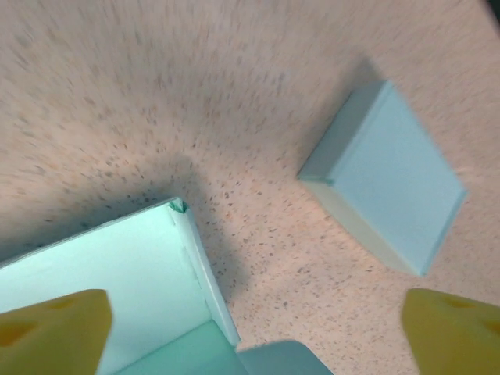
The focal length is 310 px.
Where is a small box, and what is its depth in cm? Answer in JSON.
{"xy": [377, 172], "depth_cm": 24.6}
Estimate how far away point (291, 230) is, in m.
0.263
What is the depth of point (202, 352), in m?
0.202
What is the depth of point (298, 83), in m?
0.254
